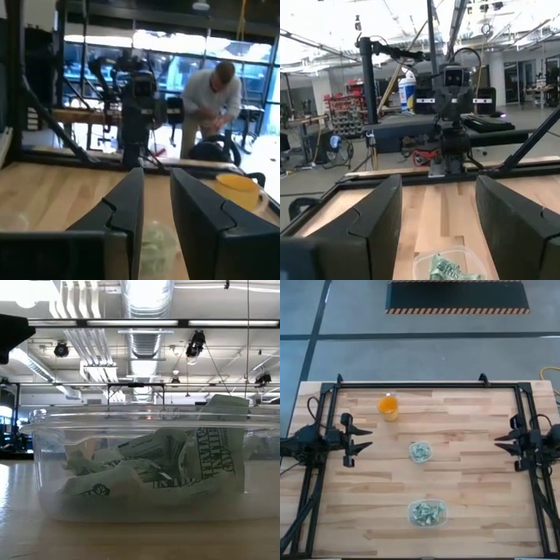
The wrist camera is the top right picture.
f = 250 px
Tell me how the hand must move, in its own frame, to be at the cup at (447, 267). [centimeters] right by 2.7 cm, then down by 19.3 cm, then forward by 14.0 cm
